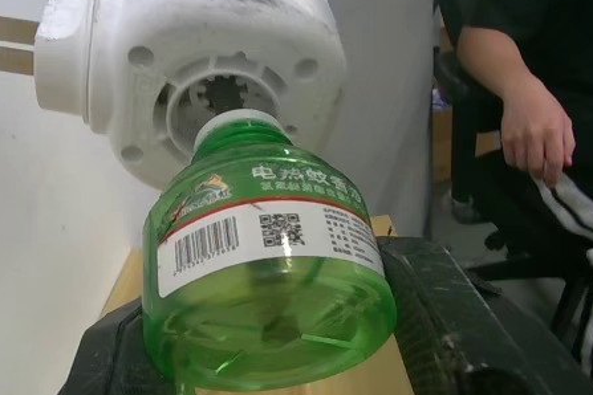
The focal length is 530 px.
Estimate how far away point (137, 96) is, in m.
0.118
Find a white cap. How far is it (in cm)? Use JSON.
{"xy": [235, 115], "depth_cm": 10.7}
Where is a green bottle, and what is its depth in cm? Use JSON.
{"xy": [268, 294], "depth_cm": 7.4}
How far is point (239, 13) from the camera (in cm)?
10.8
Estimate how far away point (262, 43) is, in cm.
11.1
